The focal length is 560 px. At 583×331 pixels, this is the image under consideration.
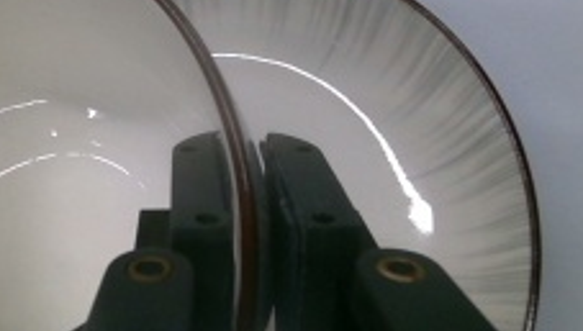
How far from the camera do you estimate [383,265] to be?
7.3 cm

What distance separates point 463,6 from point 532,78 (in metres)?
0.034

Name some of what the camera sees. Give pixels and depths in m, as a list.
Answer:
- plate (404, 134): 0.171 m

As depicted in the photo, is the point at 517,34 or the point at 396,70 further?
the point at 517,34

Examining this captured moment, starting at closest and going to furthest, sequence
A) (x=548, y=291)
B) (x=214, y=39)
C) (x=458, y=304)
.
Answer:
(x=458, y=304)
(x=548, y=291)
(x=214, y=39)

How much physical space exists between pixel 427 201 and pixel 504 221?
21 millimetres

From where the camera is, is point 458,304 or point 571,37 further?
point 571,37

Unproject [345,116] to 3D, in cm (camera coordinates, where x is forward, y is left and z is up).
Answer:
(17.8, -1.6, 1.5)

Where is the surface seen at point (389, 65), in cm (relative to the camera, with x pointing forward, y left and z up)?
(17.4, -2.8, 3.0)

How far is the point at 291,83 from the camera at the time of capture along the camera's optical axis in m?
0.185

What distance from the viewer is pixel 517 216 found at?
0.146 metres

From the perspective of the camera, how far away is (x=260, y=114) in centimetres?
18.4

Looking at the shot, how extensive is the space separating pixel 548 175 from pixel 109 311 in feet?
0.492

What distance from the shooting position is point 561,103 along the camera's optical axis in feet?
0.604

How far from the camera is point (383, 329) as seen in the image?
6.3 centimetres

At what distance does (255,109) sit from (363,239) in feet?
0.370

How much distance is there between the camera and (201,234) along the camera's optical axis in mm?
72

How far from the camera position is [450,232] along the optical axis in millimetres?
158
